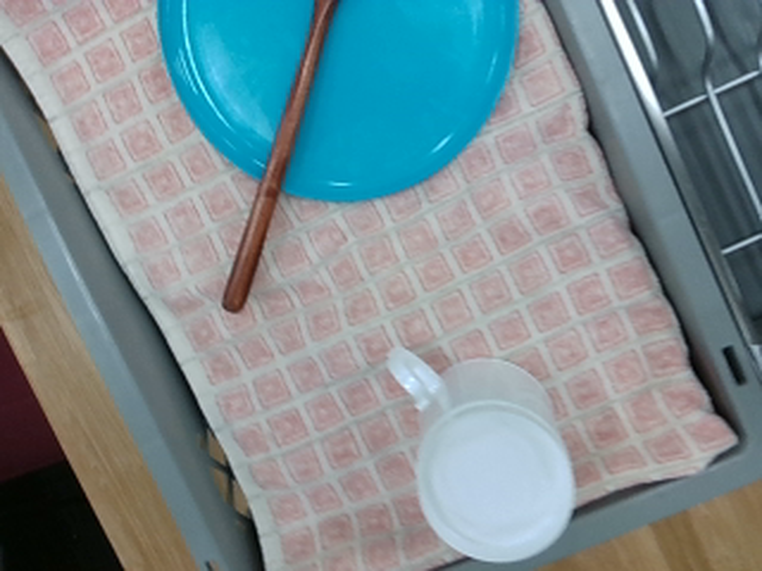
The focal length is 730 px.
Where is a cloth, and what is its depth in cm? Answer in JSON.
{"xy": [508, 258], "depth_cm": 37.7}
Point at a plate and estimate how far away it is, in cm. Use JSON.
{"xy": [410, 77], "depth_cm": 36.3}
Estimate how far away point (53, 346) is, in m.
0.498
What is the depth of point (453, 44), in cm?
35.8
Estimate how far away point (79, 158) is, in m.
0.390
